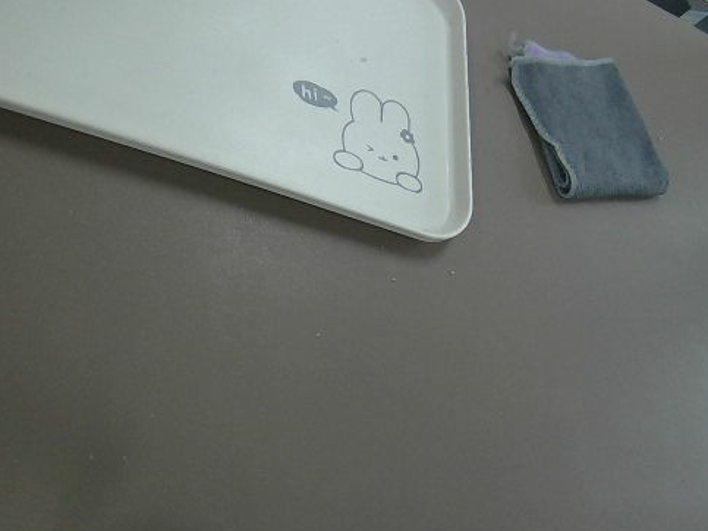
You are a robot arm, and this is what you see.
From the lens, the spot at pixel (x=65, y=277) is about 11.5 in away.
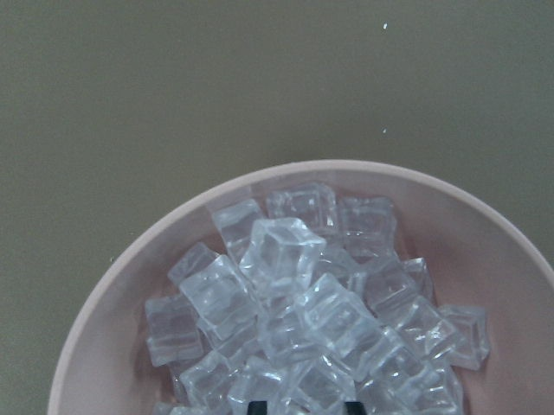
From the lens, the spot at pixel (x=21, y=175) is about 8.8 in away.
